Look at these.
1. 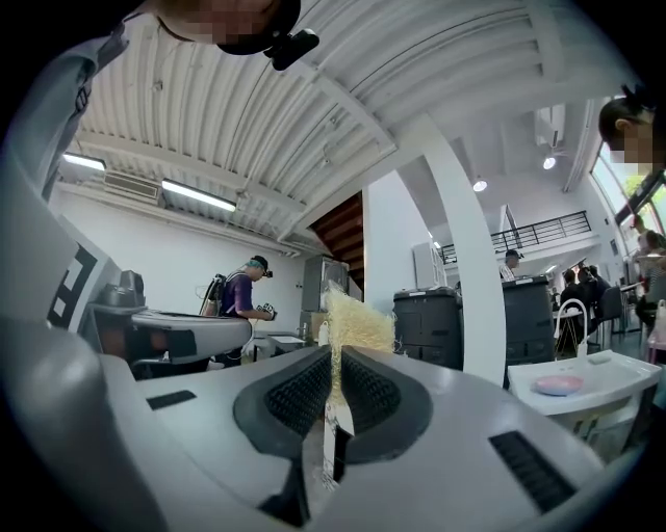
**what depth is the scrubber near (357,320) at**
About 0.12 m

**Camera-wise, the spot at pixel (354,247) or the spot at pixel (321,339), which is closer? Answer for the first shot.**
The spot at pixel (321,339)

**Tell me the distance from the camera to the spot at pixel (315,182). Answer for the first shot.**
About 2.26 m

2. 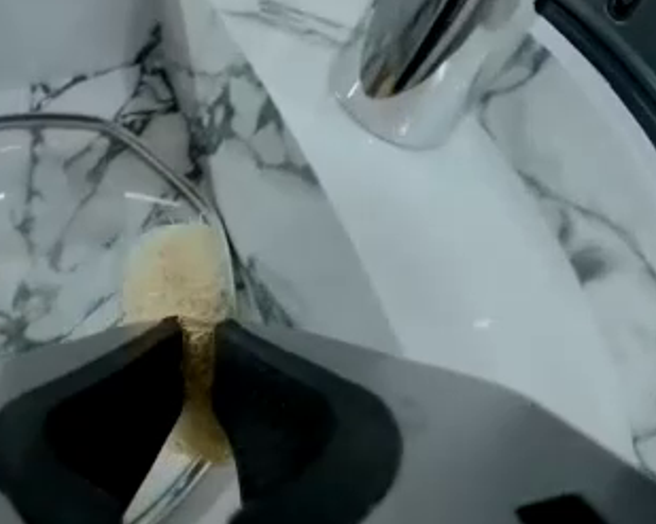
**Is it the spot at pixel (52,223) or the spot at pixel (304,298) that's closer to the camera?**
The spot at pixel (304,298)

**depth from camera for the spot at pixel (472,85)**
About 0.09 m

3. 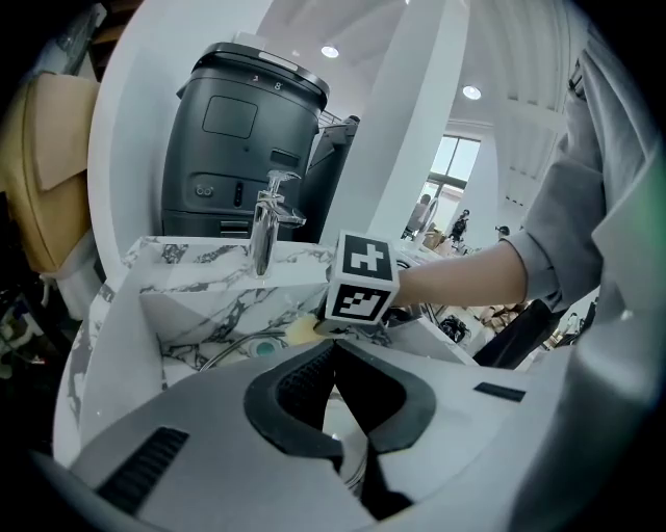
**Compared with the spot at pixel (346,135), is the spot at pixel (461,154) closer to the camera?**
No

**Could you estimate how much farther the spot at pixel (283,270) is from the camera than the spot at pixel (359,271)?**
About 0.17 m

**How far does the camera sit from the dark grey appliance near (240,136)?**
About 0.39 m

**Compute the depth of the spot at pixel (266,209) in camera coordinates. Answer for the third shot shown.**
About 0.22 m

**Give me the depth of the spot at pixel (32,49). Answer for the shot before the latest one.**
About 0.14 m

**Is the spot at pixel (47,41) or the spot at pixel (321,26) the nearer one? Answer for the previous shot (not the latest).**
The spot at pixel (321,26)

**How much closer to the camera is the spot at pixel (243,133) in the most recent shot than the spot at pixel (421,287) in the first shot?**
1.89 m

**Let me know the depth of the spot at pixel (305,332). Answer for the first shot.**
About 1.76 m

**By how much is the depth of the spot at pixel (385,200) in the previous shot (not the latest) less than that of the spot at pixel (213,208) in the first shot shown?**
2.68 m

